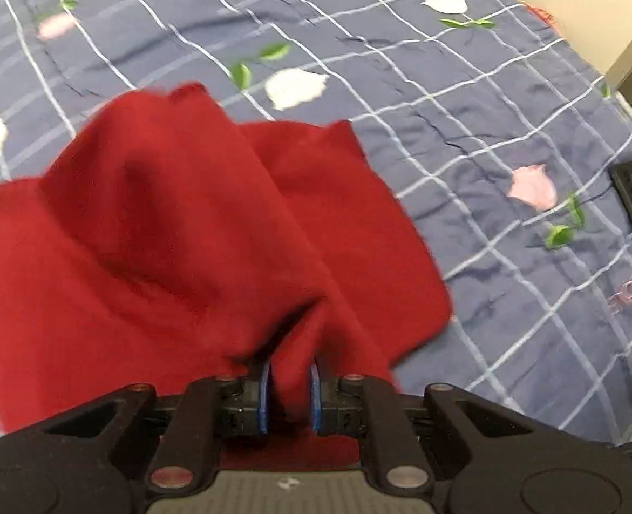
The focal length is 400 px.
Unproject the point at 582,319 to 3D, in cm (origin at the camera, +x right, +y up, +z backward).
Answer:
(19.5, -4.4, -24.2)

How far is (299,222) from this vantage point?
0.229m

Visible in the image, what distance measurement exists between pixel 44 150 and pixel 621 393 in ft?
1.629

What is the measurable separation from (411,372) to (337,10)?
323 mm

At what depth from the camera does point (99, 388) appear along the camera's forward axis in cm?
16.7

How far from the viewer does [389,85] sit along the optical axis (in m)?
0.300

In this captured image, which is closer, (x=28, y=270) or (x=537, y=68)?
(x=28, y=270)

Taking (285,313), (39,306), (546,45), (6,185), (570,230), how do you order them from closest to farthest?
(285,313) < (39,306) < (6,185) < (570,230) < (546,45)

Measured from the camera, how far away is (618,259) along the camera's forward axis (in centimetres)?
26.4

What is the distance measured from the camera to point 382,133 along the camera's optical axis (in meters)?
0.282

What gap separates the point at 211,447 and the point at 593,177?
0.361 metres

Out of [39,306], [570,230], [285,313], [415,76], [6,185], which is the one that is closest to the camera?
[285,313]

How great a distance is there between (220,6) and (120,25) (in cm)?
10.1

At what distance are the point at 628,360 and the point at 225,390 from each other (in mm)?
306

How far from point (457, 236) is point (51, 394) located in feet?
0.861

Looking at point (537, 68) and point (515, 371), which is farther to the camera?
point (537, 68)

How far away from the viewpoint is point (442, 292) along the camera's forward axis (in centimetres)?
22.1

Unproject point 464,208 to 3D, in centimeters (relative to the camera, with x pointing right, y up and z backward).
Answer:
(10.5, 3.4, -26.7)

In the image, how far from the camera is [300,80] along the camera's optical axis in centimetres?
29.3

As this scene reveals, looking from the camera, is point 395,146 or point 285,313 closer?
point 285,313

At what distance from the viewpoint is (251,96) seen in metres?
0.285

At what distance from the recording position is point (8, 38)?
0.996 feet

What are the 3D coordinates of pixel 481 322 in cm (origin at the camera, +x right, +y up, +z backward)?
(10.5, -4.1, -23.7)
